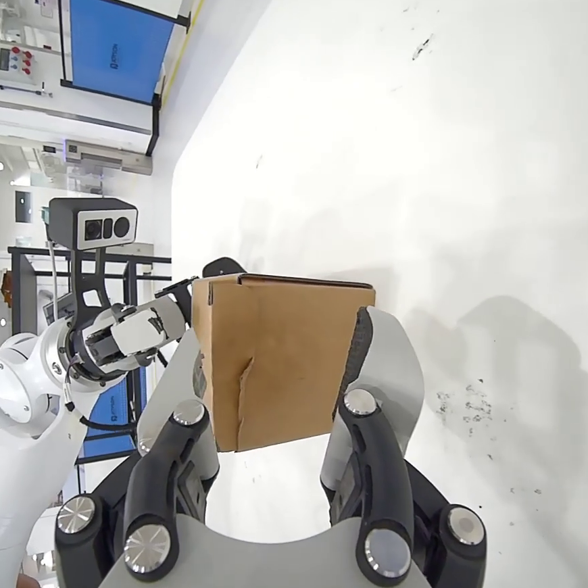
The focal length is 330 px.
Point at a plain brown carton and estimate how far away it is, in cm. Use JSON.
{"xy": [274, 340], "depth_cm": 13.9}
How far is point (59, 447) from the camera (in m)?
0.326
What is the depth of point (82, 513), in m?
0.069
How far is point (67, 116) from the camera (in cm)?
295.6
